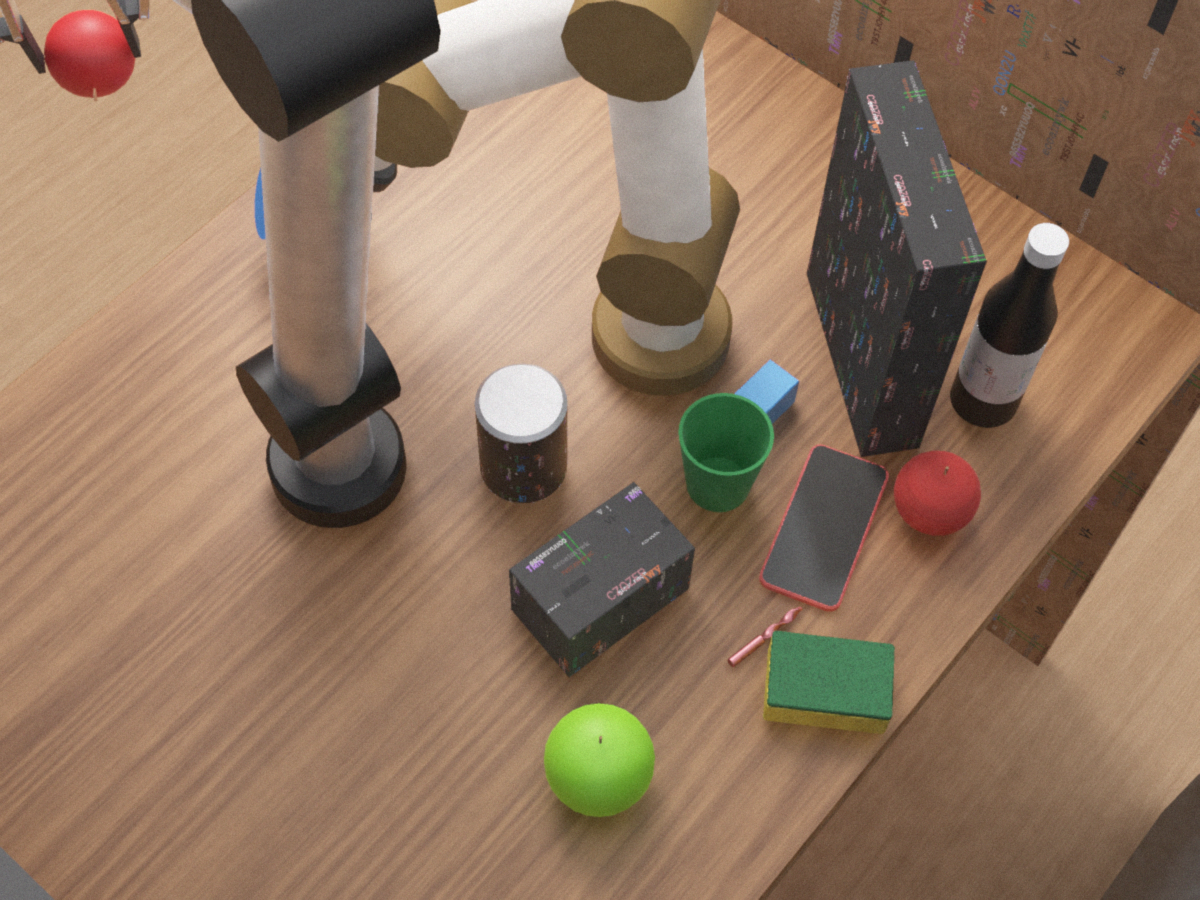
the cup at (723, 447) to the box at (601, 578) dist (m): 0.19
the box at (601, 578) depth (from camera) (m): 1.33
the sponge at (829, 682) depth value (m): 1.33
nearer of the spot at (517, 187) and the spot at (674, 569): spot at (674, 569)
